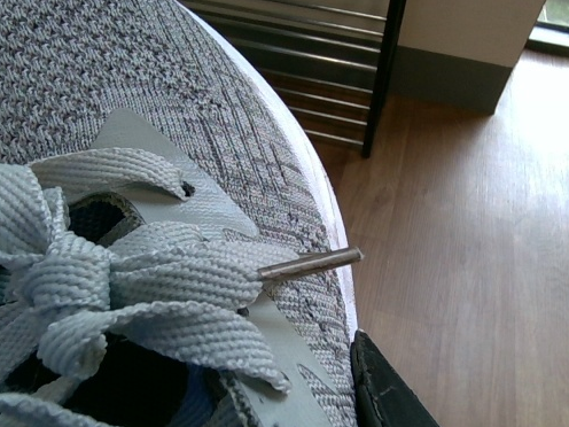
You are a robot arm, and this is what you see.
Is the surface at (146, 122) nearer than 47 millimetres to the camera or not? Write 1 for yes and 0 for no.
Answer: 0
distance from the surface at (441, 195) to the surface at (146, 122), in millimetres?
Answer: It comes to 803 millimetres.
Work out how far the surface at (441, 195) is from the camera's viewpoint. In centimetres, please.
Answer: Maybe 84.1 centimetres.
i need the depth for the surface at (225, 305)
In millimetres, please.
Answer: Somewhere near 69 millimetres.
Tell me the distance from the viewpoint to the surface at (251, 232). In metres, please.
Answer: The depth is 0.092 metres.
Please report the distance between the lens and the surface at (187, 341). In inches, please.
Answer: About 2.5 inches from the camera.
